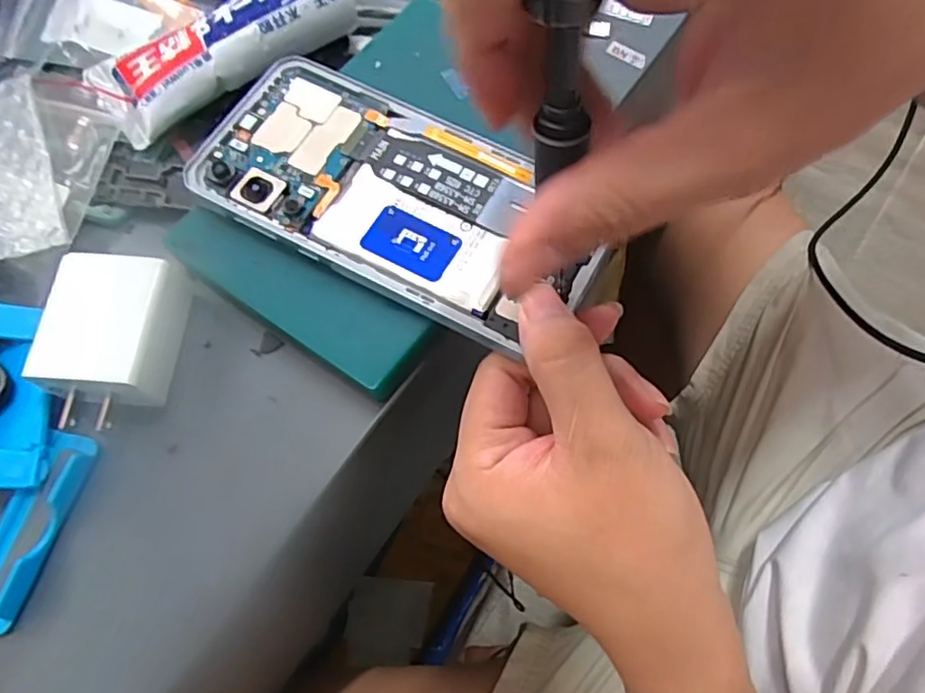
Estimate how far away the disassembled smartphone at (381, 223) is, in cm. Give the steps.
Edges: (187, 165), (517, 325)
True size across the line of sight ≈ 14.3 cm
Size in pixels = √((517 − 187)² + (325 − 165)²) = 367 px
Focal length ≈ 610 px
Distance = focal length × true size / size in pixels = 610 × 14.3 / 367 = 23.8 cm
